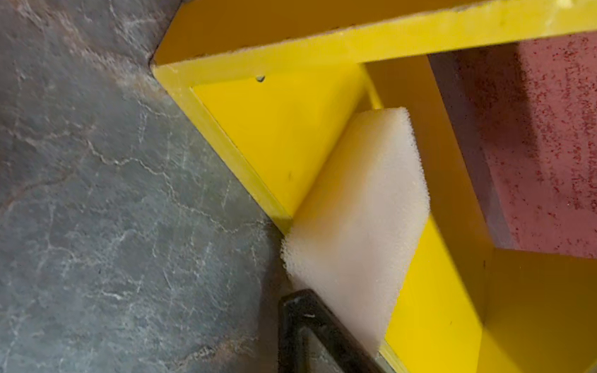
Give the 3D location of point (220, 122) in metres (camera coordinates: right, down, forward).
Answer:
(-0.032, -0.024, 0.190)

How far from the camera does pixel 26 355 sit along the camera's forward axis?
0.423ft

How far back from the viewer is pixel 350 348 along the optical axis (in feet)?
0.70

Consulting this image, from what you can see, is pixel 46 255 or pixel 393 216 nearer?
pixel 46 255

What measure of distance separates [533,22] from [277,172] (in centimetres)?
12.6

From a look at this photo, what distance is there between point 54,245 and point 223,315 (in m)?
0.10

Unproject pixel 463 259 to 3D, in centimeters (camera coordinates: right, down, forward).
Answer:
(14.2, 6.2, 51.3)

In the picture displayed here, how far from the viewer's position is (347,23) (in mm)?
133

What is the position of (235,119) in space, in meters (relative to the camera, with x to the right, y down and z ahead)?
(-0.027, -0.026, 0.199)

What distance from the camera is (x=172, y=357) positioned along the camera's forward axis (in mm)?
187

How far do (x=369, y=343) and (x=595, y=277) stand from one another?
1.310 feet

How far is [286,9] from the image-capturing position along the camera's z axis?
14.8 centimetres

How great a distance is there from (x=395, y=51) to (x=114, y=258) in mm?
106

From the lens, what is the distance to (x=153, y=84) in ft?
0.56

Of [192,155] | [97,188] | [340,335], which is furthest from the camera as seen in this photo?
[340,335]

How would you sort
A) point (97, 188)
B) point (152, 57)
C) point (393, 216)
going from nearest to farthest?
1. point (97, 188)
2. point (152, 57)
3. point (393, 216)

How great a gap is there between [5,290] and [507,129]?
0.61 m

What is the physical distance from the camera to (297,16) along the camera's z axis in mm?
145

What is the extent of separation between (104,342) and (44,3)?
0.11 m

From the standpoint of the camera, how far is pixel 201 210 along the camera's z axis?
0.653 feet

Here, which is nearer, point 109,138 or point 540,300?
point 109,138

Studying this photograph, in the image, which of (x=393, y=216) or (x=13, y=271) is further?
(x=393, y=216)

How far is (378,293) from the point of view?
0.880ft
